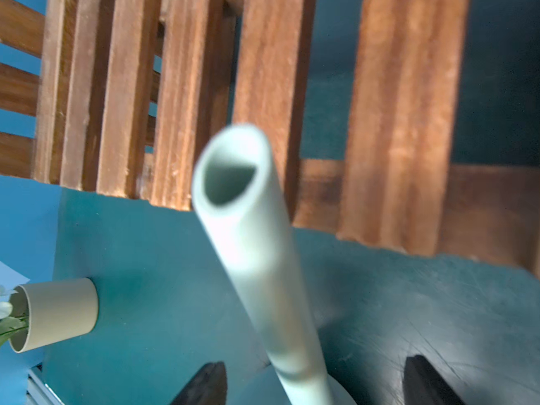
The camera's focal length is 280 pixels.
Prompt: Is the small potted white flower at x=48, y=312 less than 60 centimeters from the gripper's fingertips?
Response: yes

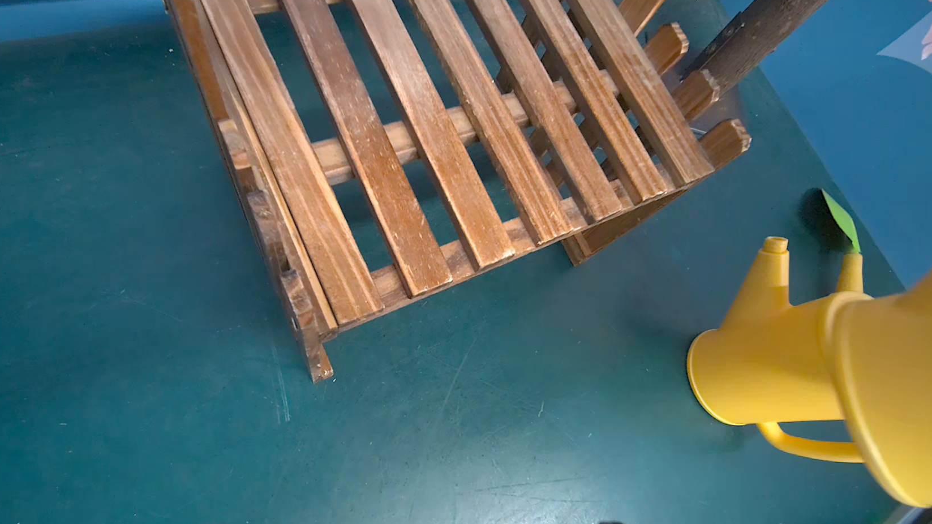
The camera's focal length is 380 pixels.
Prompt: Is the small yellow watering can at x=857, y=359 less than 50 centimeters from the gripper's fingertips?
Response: yes

